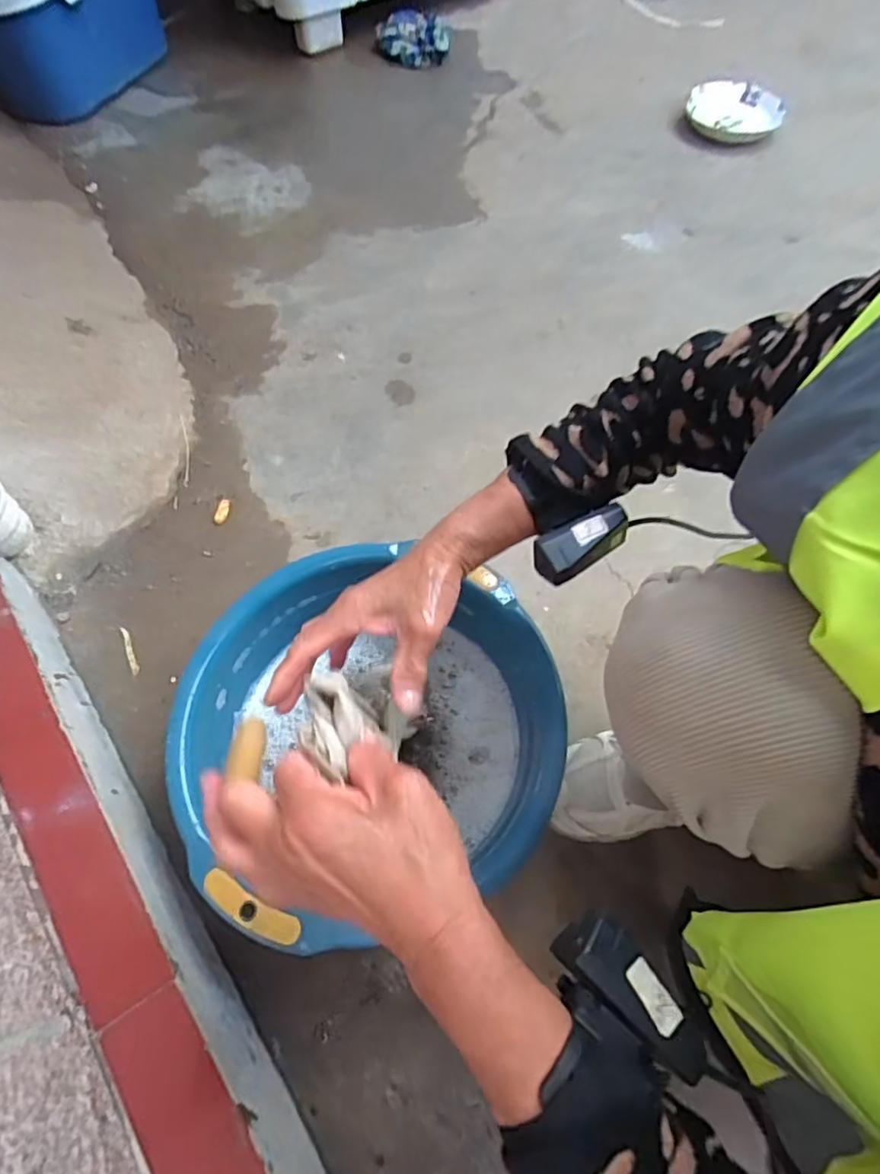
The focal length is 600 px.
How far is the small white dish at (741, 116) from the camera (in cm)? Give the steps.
Opposite edges: (684, 107), (785, 117)
Actual size ≈ 19.7 cm
Size in the image = √((785 - 684)² + (117 - 107)²) = 101 px
Depth = focal length · actual size / size in the image = 600 · 19.7 / 101 = 117.0 cm
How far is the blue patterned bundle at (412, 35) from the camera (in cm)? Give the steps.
Opposite edges: (374, 41), (450, 41)
Actual size ≈ 16.4 cm
Size in the image = 450 - 374 = 76 px
Depth = focal length · actual size / size in the image = 600 · 16.4 / 76 = 129.5 cm
